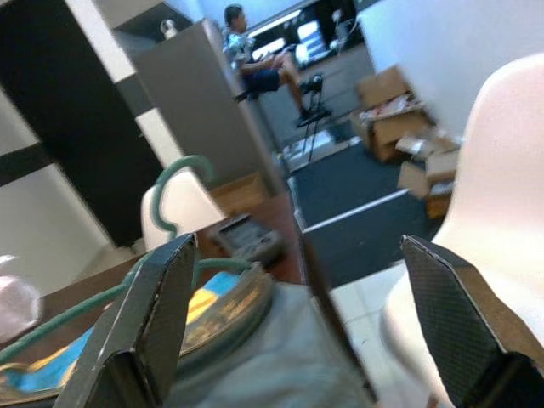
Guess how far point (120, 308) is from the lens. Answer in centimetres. 7.3
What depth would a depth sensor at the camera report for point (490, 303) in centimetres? 7.3
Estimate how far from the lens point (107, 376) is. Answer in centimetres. 6.2
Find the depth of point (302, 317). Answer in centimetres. 35.7
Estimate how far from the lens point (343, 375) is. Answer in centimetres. 29.6
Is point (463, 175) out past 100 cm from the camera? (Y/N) N.
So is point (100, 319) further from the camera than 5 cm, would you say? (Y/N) Y.
